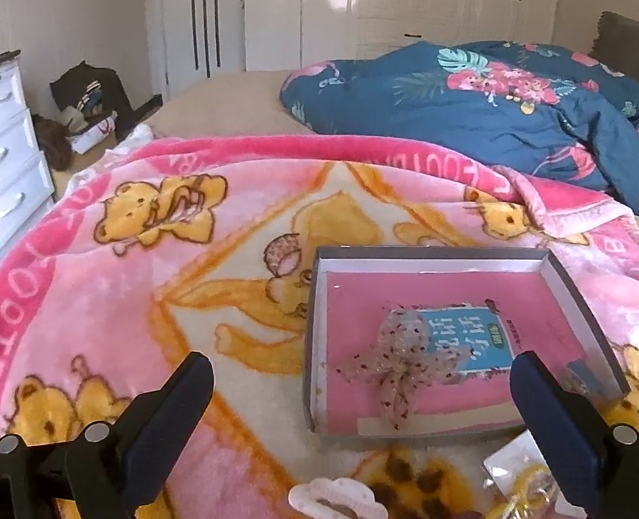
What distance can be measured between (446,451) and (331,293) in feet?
0.69

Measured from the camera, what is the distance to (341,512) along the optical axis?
8.08 inches

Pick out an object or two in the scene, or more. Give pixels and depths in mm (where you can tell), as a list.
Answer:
- crumpled blue floral duvet [509, 117]: 550 mm
- sheer speckled bow [408, 372]: 295 mm
- blue card [470, 342]
- shallow grey box [569, 291]: 361 mm

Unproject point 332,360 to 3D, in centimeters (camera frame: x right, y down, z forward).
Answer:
(1.2, 9.5, 33.7)

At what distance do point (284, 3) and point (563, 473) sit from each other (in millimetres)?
2718

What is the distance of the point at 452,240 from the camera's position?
485 millimetres

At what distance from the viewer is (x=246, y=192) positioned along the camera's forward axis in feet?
1.88

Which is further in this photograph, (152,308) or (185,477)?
(152,308)

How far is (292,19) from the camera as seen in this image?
2141mm

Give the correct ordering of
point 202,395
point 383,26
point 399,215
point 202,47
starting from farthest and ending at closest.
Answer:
point 202,47, point 383,26, point 399,215, point 202,395

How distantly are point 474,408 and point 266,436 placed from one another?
0.599ft

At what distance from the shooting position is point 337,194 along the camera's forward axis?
1.872 feet

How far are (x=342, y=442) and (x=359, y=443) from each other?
0.01m

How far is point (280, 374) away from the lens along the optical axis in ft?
1.07

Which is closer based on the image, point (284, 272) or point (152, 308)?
point (152, 308)

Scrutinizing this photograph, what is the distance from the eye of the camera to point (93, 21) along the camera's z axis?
1.72 metres

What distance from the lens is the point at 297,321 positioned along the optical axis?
14.82 inches

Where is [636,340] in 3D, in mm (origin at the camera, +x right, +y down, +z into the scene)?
(387, 104, 317)
